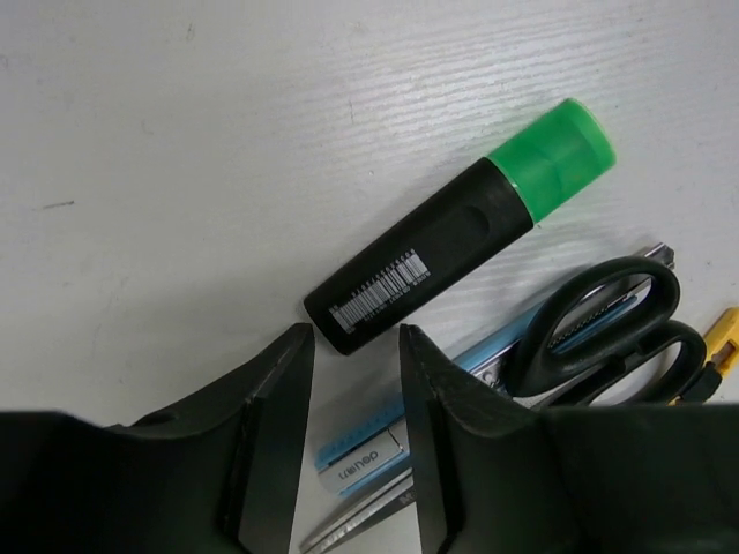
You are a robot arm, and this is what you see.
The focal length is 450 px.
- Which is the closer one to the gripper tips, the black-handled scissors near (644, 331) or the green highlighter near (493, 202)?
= green highlighter
